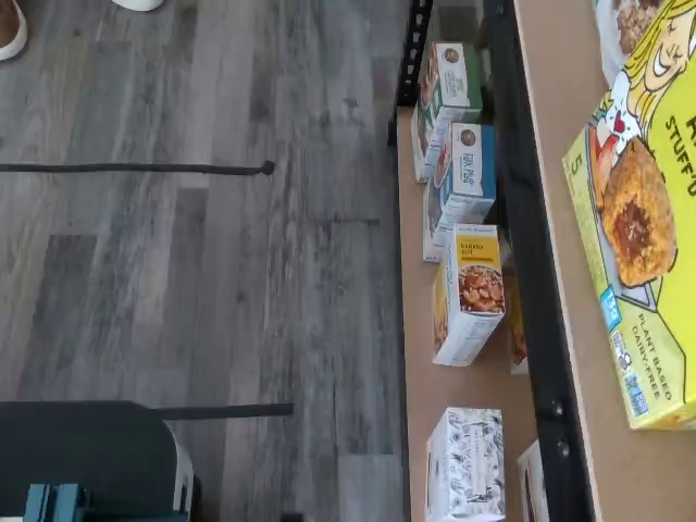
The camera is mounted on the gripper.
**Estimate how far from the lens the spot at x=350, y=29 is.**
The spot at x=350, y=29 sits about 127.2 cm away.

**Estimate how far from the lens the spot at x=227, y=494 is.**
The spot at x=227, y=494 sits about 96.6 cm away.

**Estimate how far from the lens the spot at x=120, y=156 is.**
The spot at x=120, y=156 sits about 117.4 cm away.

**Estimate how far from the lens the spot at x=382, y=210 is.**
The spot at x=382, y=210 sits about 112.6 cm away.

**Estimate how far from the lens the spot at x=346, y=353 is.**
The spot at x=346, y=353 sits about 103.5 cm away.

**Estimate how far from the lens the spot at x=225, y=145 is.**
The spot at x=225, y=145 sits about 117.7 cm away.

